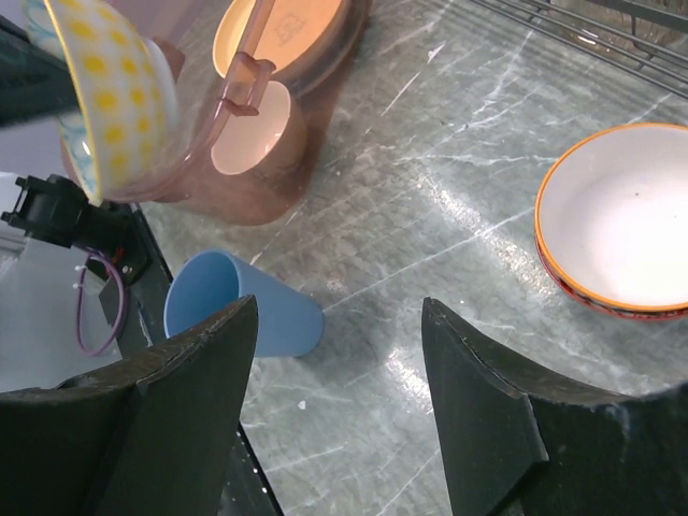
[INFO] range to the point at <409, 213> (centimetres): 40.6
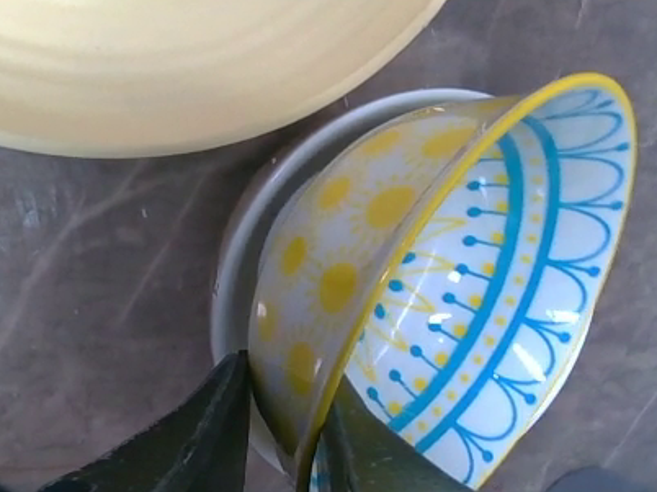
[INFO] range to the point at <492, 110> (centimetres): 12.0
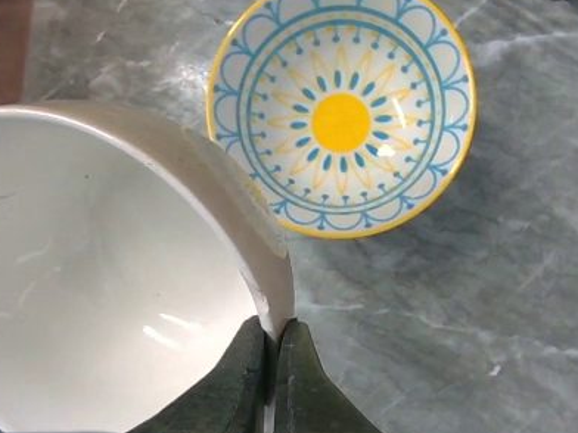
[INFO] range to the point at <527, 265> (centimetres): 32.5
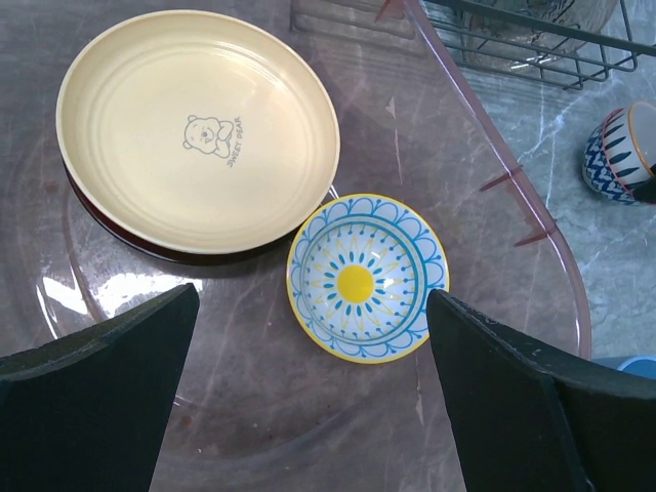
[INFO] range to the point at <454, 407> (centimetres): 11.7
